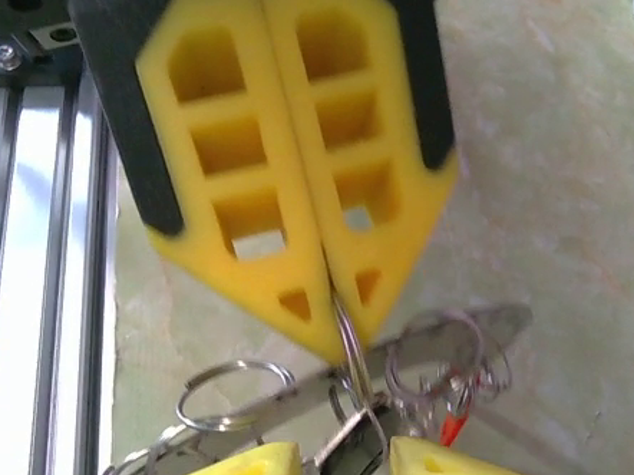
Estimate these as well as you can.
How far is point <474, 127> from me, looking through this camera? 0.332 m
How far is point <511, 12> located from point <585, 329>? 0.222 m
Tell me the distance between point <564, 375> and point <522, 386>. 0.023 m
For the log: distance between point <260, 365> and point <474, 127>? 0.188 m
